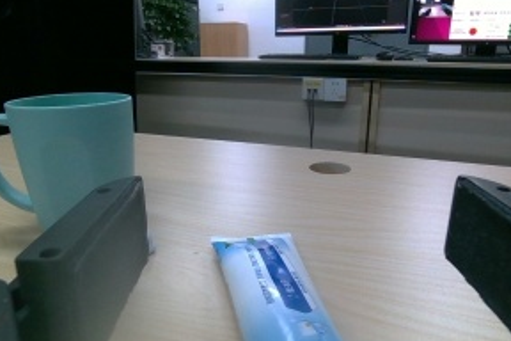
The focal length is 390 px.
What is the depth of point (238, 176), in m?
0.433
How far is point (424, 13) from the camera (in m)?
1.544
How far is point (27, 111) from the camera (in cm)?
24.8
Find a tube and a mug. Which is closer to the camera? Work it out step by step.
Tube: at (284, 306), depth ≈ 16.6 cm
Mug: at (70, 153), depth ≈ 26.1 cm
Comparison: 16.6 < 26.1
Answer: tube
